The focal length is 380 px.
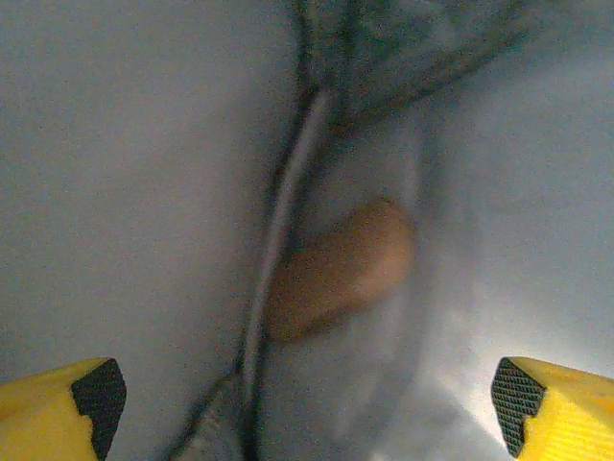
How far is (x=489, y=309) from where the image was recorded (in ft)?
0.80

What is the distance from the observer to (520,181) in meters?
0.25

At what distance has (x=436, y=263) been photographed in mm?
268

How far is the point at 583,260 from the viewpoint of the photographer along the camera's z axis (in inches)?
8.58

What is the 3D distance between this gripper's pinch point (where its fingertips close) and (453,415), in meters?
0.19

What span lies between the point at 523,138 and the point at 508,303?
0.377 ft

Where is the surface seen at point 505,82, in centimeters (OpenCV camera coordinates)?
(14.9, -11.5, 28.2)

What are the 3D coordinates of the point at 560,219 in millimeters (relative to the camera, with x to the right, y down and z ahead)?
(156, -9, 231)

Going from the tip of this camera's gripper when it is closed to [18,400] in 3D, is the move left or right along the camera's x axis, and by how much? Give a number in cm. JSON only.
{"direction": "left", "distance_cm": 5.5}

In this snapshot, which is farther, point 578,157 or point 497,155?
point 497,155

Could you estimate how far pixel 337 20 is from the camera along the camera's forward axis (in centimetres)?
31.8

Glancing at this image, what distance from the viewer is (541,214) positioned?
239 millimetres

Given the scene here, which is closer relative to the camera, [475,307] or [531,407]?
[531,407]

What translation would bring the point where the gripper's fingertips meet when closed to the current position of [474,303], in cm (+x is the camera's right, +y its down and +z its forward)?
(11.0, 1.1, 15.6)

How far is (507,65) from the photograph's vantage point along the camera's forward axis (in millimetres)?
284

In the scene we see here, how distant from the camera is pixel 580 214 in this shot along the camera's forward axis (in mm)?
224

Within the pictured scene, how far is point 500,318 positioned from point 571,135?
126 mm

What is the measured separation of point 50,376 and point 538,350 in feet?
0.79

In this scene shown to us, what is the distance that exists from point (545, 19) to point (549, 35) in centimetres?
1.4

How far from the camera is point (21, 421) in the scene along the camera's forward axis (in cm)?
6.3

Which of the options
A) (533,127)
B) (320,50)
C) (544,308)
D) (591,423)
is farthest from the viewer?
(320,50)

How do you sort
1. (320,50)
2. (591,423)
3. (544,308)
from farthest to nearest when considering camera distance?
(320,50) → (544,308) → (591,423)

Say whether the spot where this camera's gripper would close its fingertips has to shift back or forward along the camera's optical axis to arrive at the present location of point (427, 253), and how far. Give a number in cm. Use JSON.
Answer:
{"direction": "forward", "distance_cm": 18.2}

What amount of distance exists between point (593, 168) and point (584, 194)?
0.02 m

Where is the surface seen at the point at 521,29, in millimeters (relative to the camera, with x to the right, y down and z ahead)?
(161, -154, 281)

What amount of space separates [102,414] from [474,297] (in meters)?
0.23

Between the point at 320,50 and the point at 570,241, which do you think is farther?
the point at 320,50
